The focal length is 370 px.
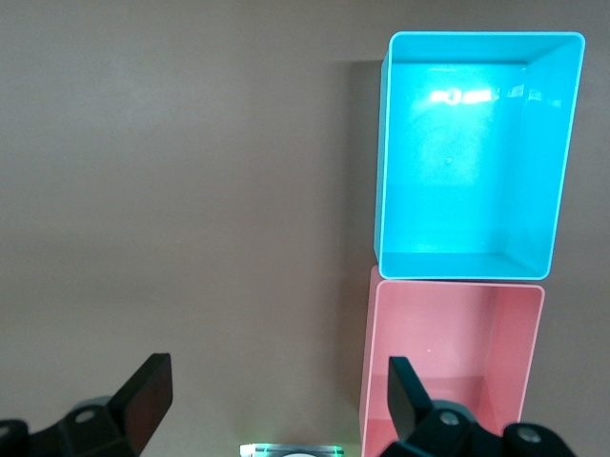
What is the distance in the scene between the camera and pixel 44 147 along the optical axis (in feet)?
1.91

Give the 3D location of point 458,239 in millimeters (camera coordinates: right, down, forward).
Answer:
(251, 16, 609)

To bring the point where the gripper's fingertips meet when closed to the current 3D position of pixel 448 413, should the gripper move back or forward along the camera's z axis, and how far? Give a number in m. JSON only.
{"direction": "back", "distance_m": 0.058}

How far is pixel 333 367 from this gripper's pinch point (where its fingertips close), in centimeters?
53.5

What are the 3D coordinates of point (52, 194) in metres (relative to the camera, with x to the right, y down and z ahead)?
(-0.416, -0.058, 0.597)

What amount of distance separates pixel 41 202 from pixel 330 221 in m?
0.47

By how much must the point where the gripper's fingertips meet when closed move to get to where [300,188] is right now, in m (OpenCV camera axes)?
(0.000, -0.127, 0.428)

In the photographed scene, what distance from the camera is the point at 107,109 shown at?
567 millimetres

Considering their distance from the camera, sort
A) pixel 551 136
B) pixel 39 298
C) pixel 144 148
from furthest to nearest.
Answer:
pixel 39 298
pixel 144 148
pixel 551 136

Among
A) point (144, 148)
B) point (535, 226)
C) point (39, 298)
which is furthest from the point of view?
point (39, 298)

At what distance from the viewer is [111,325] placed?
647mm

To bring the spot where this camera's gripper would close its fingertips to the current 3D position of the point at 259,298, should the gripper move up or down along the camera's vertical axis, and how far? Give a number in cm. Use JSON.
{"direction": "down", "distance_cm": 5.8}

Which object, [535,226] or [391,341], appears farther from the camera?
[391,341]

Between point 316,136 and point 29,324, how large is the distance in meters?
0.60

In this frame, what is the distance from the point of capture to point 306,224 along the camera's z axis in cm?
60.4

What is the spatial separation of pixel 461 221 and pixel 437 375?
28.5 cm

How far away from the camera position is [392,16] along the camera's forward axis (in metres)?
0.54

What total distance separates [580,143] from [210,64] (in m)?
0.59

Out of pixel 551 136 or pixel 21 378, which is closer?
pixel 551 136

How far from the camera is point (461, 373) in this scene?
0.66m

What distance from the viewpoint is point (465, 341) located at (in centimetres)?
64.8

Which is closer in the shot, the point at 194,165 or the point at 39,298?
the point at 194,165

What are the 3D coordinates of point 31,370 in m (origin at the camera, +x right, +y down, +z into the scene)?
(-0.503, 0.258, 0.668)

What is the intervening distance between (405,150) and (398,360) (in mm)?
487

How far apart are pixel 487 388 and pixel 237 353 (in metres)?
0.45

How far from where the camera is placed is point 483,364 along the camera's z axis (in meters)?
0.66

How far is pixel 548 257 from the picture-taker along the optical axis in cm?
50.8
